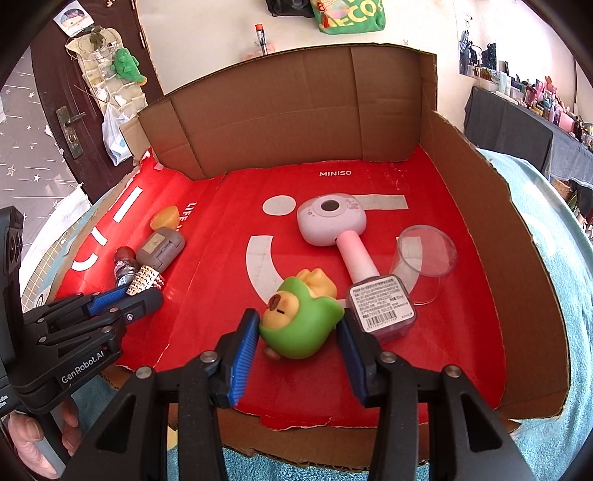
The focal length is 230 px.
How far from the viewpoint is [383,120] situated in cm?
19.3

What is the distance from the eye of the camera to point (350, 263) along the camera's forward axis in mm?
141

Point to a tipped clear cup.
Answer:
(426, 259)

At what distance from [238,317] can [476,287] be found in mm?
156

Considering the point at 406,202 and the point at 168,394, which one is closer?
the point at 168,394

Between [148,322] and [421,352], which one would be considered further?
[148,322]

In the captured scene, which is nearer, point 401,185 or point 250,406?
point 250,406

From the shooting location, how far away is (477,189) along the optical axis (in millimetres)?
106

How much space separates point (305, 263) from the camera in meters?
0.164

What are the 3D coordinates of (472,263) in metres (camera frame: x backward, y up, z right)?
(-0.115, -0.004, 0.114)

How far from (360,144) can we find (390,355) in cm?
22.3

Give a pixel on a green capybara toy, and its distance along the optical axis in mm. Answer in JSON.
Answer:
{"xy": [296, 318], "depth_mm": 101}

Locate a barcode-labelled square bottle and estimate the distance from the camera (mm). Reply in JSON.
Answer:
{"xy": [381, 309], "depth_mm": 111}

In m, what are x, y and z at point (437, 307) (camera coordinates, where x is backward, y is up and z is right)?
(-0.122, -0.032, 0.089)

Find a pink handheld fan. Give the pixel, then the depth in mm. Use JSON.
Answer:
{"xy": [333, 222], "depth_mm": 156}

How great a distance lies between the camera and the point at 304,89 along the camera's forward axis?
0.183 m

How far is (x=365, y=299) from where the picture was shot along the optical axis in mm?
116

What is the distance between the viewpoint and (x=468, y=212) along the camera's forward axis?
124mm

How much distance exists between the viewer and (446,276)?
0.429 ft

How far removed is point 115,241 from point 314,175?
24.4cm

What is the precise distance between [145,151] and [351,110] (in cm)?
27.3
